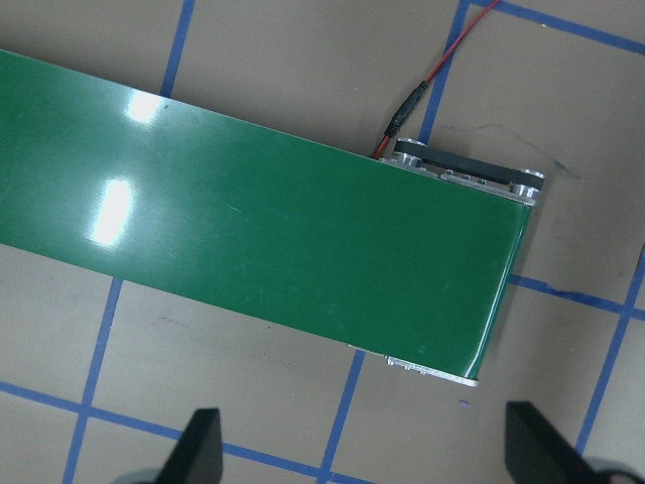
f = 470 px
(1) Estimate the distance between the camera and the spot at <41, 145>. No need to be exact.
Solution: 0.37 m
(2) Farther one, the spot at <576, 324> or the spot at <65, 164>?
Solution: the spot at <576, 324>
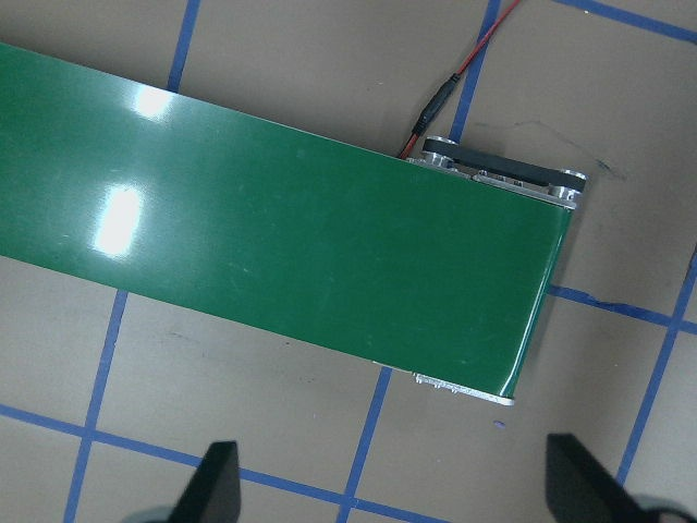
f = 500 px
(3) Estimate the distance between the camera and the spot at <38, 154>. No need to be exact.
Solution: 0.37 m
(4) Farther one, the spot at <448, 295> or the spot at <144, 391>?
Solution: the spot at <144, 391>
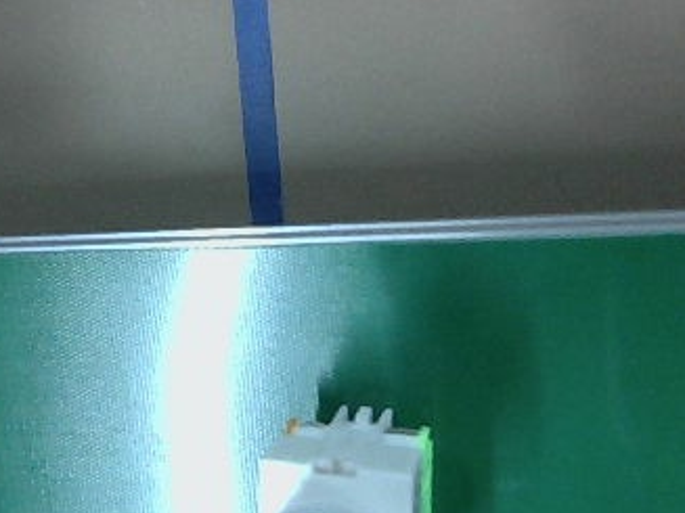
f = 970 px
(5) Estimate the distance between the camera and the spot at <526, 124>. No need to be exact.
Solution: 0.26 m
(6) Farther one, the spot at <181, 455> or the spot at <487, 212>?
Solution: the spot at <487, 212>
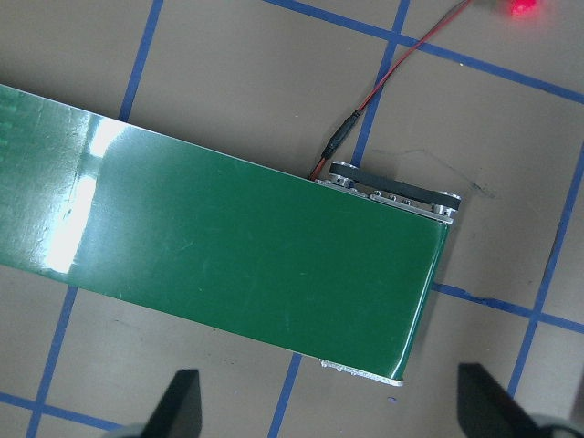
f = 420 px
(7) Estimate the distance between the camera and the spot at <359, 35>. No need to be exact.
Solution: 0.44 m
